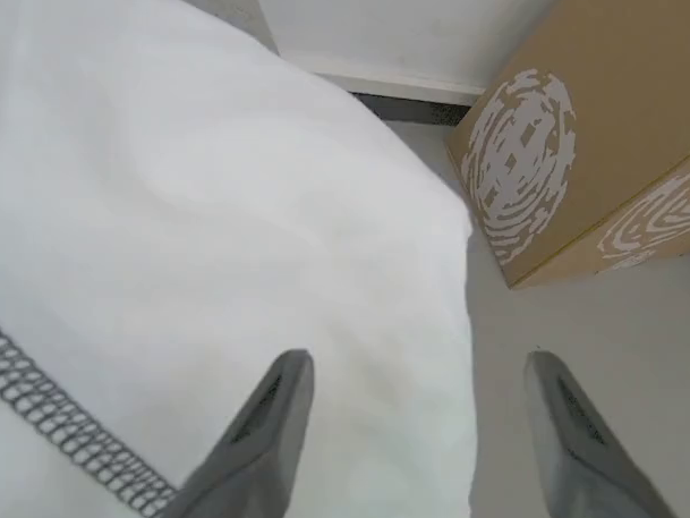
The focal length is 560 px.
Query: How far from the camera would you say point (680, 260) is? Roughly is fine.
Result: Point (680, 260) sits about 89cm away.
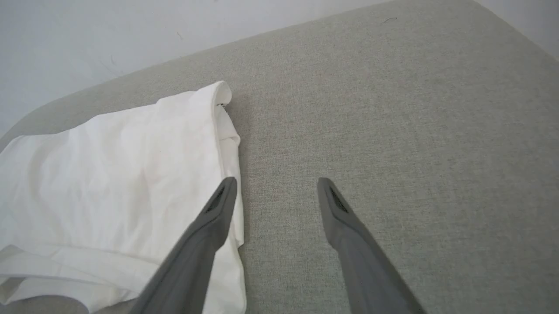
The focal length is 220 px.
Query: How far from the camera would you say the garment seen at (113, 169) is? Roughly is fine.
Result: The garment seen at (113, 169) sits about 21cm away.
